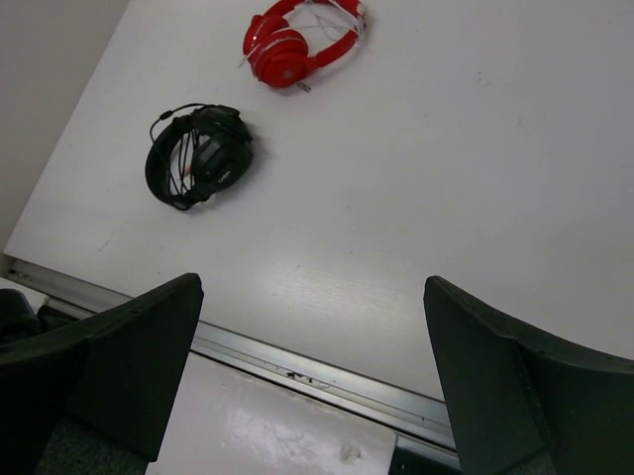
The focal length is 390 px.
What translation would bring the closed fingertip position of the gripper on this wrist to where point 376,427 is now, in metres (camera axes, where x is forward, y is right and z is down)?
(0.260, 0.060, 0.185)

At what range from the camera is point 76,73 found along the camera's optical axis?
2.673 ft

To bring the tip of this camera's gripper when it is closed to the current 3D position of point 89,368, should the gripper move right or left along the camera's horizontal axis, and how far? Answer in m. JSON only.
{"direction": "left", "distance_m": 0.043}

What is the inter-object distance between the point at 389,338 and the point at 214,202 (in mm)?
335

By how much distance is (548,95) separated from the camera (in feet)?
1.540

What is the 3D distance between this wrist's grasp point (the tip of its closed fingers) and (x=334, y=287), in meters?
0.339

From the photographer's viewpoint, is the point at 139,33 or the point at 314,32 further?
the point at 139,33

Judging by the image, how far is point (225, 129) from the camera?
55.0 centimetres

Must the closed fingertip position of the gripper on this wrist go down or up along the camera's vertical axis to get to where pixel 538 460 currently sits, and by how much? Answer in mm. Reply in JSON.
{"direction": "down", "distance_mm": 24}

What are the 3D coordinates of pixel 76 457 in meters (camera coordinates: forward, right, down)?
(0.078, -0.051, 0.045)

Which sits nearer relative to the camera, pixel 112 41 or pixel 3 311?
pixel 3 311

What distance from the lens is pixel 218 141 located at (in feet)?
1.772

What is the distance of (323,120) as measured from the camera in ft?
1.892

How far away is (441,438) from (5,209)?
33.54 inches

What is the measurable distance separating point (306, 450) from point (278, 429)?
0.040 meters

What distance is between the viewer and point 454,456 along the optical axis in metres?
0.379

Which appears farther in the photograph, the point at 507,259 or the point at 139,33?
the point at 139,33

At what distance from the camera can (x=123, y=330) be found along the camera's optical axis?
0.306ft

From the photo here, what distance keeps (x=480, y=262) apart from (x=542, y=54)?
286 millimetres

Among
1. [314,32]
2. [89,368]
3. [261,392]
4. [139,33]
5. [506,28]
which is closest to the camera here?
[89,368]

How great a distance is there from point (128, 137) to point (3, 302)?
14.10 inches

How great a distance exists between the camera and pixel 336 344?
0.459 meters

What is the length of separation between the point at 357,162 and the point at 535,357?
1.561ft

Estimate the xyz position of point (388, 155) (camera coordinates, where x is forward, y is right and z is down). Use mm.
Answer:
(519, 84, -105)

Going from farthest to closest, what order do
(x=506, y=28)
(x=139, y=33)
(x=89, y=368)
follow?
1. (x=139, y=33)
2. (x=506, y=28)
3. (x=89, y=368)

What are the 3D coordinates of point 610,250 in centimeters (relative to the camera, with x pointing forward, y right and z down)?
(39.2, 29.1, 1.6)

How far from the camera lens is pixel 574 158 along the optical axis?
1.426 feet
